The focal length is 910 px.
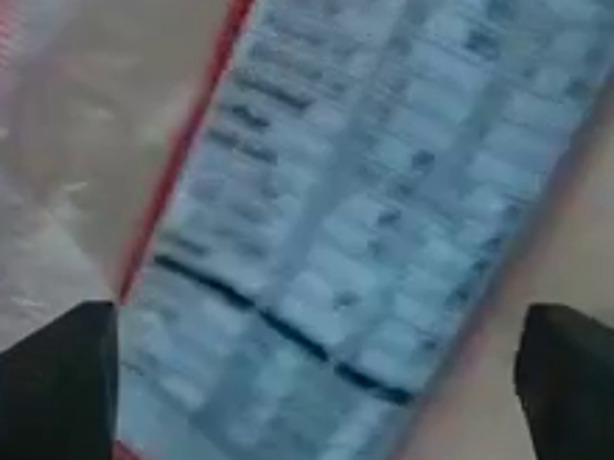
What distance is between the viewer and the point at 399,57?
0.116 m

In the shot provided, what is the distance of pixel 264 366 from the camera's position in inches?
5.04

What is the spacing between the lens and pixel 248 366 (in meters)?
0.129

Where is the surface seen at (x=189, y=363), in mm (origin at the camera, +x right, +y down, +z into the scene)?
(-17, 19, 132)

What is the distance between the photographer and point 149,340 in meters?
0.135

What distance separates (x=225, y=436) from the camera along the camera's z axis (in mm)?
131

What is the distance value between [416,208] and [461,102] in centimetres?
1.5

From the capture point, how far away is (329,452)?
0.127 m

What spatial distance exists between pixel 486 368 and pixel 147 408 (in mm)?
50

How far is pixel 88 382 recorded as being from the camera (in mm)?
87

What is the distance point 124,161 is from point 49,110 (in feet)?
0.052

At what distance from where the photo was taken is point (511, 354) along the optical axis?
0.396 ft

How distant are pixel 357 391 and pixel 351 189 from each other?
2.7 centimetres

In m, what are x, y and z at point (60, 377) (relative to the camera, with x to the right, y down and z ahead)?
(-0.023, 0.013, 0.082)

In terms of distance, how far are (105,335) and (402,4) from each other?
0.055 m

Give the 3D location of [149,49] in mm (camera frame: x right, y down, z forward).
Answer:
(-24, -27, 134)

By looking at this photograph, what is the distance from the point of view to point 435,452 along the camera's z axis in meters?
0.125
